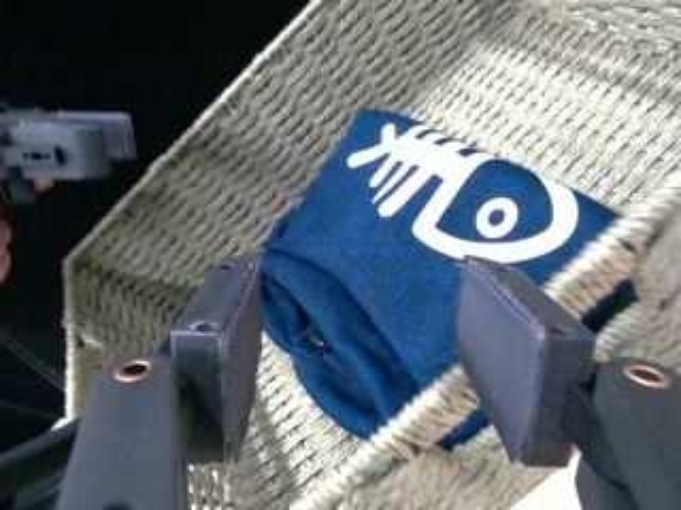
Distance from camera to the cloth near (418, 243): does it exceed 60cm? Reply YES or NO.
NO

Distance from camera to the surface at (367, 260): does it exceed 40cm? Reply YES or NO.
NO

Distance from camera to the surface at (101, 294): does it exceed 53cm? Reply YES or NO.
NO

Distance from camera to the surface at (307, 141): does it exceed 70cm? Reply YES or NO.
NO

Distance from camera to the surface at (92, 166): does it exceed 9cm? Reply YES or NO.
YES

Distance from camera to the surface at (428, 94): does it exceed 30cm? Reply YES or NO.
YES

